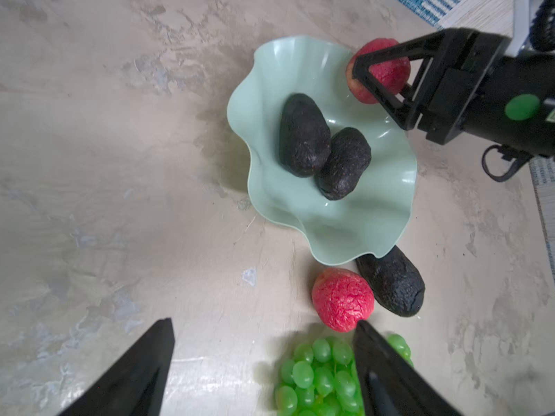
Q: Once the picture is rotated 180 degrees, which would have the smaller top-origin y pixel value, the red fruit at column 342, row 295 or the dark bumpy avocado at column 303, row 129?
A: the red fruit
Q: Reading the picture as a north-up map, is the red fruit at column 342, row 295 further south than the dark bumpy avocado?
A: yes
